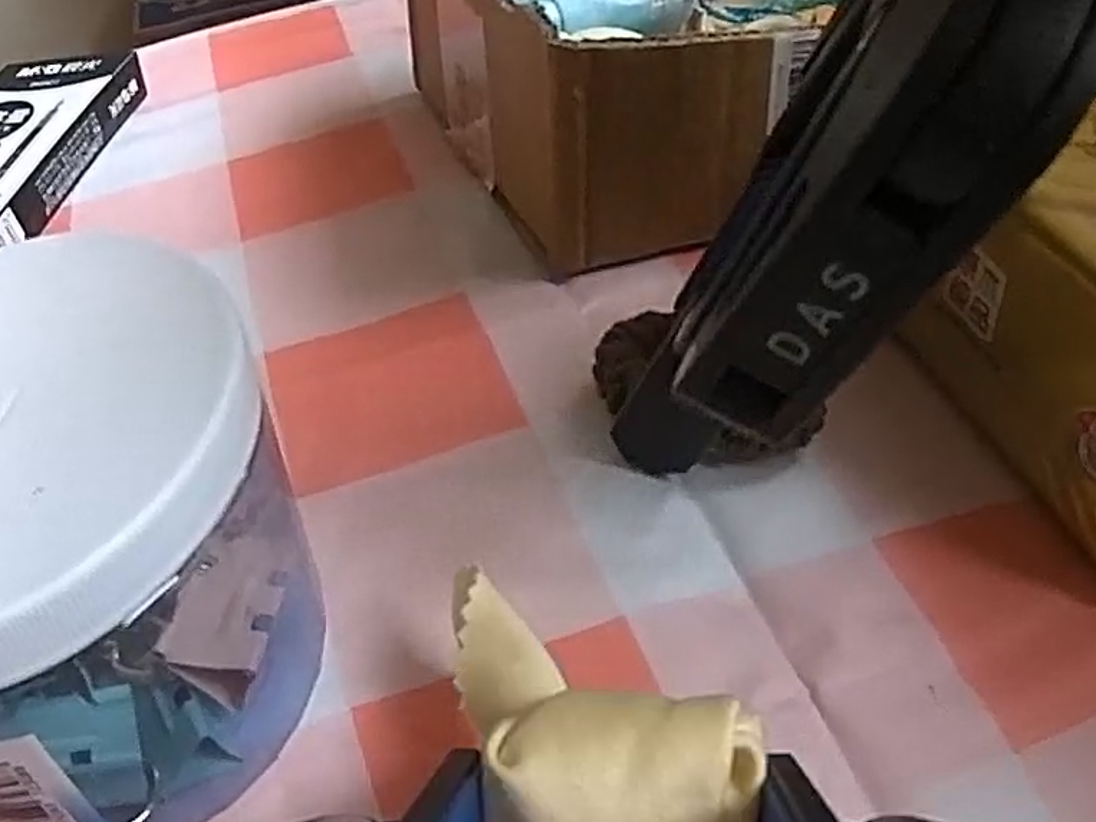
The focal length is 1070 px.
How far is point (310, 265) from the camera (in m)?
0.287
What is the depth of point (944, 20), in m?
0.101
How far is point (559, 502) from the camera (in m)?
0.226
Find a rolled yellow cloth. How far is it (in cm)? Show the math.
Pixel: (631, 793)
Edges: (481, 751), (746, 708)
Size in pixels = √((746 − 481)² + (751 − 708)²) = 268 px
Real size ≈ 3.6 cm
Distance = focal length × real size ÷ size in pixels = 1070 × 3.6 ÷ 268 = 14.4 cm
